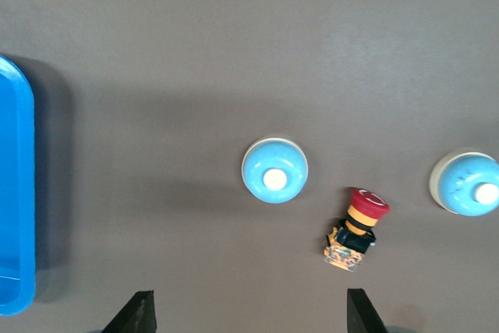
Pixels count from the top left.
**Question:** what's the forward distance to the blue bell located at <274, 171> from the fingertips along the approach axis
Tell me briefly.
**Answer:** About 12.7 cm, forward only.

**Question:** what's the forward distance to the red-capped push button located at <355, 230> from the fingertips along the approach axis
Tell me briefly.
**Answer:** About 15.2 cm, forward only.

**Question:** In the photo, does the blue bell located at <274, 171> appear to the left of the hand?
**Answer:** no

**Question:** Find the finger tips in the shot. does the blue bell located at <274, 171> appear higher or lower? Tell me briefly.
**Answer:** In the shot, the blue bell located at <274, 171> appears higher than the finger tips.

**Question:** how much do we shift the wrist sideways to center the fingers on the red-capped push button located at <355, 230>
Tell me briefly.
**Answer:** 9.3 cm right.

